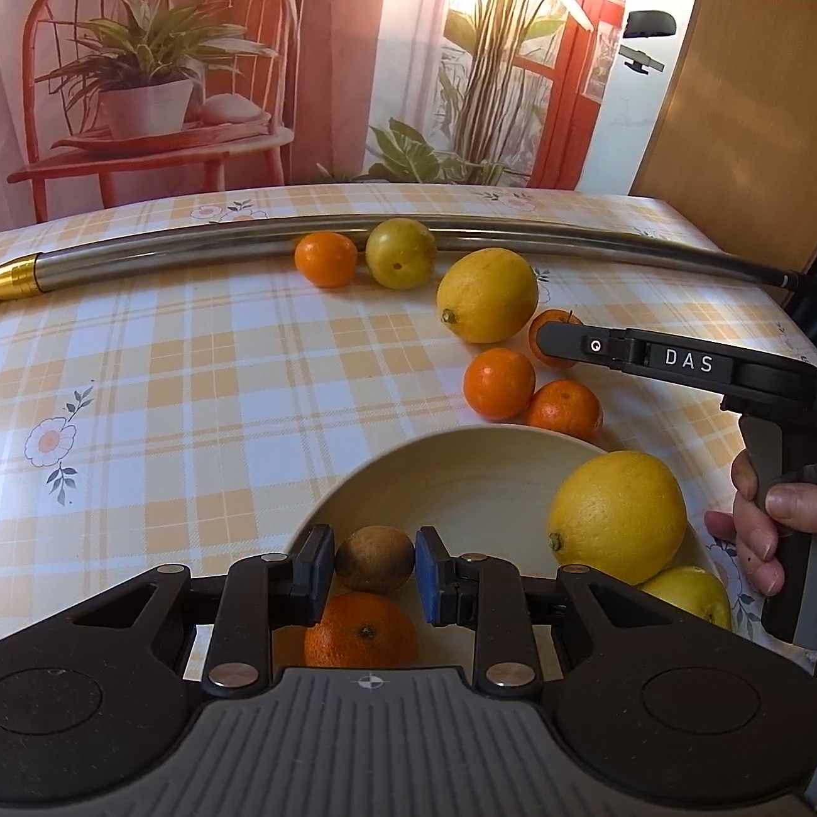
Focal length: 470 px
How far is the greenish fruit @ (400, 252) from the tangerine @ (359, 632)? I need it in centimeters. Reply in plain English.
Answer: The distance separating the greenish fruit @ (400, 252) and the tangerine @ (359, 632) is roughly 21.6 centimeters.
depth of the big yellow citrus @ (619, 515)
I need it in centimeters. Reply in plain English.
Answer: The distance from the camera to the big yellow citrus @ (619, 515) is 15.1 centimeters.
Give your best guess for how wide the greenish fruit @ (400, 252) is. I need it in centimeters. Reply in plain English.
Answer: The estimated width of the greenish fruit @ (400, 252) is 4.3 centimeters.
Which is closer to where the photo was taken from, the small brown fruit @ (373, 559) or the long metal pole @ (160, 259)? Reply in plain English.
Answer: For the small brown fruit @ (373, 559) versus the long metal pole @ (160, 259), closer to the camera is the small brown fruit.
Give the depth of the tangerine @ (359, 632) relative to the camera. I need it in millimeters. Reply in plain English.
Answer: Relative to the camera, the tangerine @ (359, 632) sits at a depth of 137 millimeters.
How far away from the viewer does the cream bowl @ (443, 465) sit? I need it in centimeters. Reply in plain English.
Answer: The distance from the camera to the cream bowl @ (443, 465) is 19.5 centimeters.
